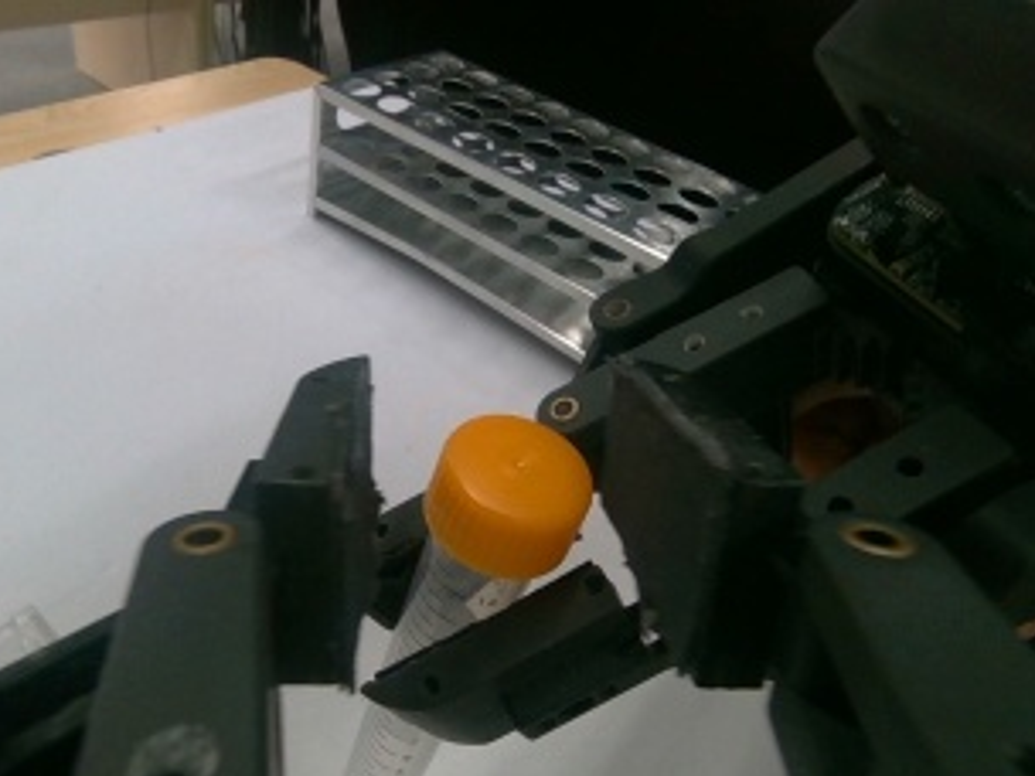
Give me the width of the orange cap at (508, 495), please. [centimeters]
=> 2.0 cm
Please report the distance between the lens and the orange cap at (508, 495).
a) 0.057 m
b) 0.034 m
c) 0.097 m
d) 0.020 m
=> c
